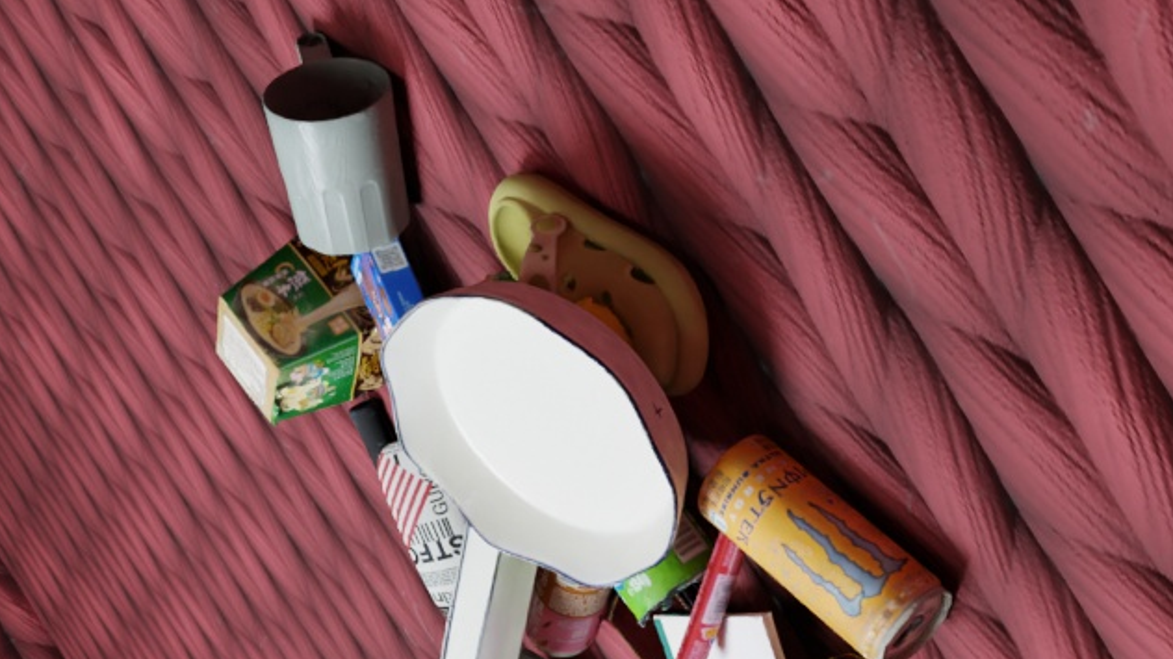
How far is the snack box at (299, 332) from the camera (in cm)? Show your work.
Edges: (279, 246), (346, 405)
True size parallel to the image plane ≈ 13.2 cm
Apparent size = √((346 - 279)² + (405 - 246)²) = 173 px
Focal length ≈ 1700 px
Distance = focal length × true size / apparent size = 1700 × 13.2 / 173 = 129.7 cm
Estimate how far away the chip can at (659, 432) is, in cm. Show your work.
Edges: (550, 288), (657, 609)
True size parallel to the image plane ≈ 21.6 cm
Apparent size = √((657 - 550)² + (609 - 288)²) = 338 px
Distance = focal length × true size / apparent size = 1700 × 21.6 / 338 = 108.6 cm
